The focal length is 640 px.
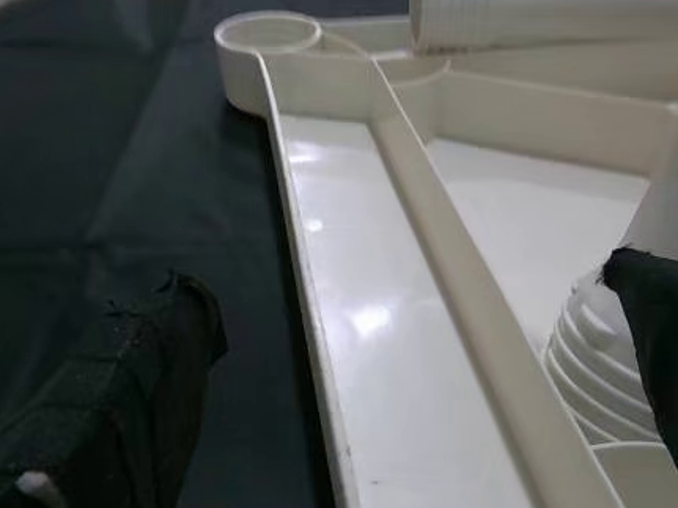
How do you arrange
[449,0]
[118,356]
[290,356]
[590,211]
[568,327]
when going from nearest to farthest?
[118,356] < [568,327] < [290,356] < [590,211] < [449,0]

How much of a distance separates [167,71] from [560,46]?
22.8 cm

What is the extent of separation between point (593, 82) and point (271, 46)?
0.179 meters

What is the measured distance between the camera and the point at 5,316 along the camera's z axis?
22.8 centimetres

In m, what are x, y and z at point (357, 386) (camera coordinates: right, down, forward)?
(0.006, 0.040, 0.195)

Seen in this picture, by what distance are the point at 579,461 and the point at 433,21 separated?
0.764 ft

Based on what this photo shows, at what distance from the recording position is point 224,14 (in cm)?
46.2

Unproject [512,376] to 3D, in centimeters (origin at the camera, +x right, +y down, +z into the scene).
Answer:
(4.9, 3.5, 17.9)

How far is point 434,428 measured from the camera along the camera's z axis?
0.596 ft

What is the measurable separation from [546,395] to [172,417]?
106 millimetres

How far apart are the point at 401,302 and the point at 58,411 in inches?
6.32

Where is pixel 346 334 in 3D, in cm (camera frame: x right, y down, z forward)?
(0.3, 2.6, 21.0)

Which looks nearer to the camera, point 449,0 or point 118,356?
point 118,356

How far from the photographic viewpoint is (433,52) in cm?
32.1

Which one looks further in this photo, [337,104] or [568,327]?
[337,104]

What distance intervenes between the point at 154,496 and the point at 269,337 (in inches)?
5.52

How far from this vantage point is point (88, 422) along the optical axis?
0.216ft

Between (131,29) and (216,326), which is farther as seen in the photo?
(131,29)

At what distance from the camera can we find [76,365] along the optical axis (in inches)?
2.91

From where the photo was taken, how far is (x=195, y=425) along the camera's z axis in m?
0.092

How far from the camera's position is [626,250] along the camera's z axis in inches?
4.18

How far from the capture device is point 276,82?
12.65 inches

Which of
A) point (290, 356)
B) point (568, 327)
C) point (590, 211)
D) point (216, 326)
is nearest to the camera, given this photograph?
point (216, 326)
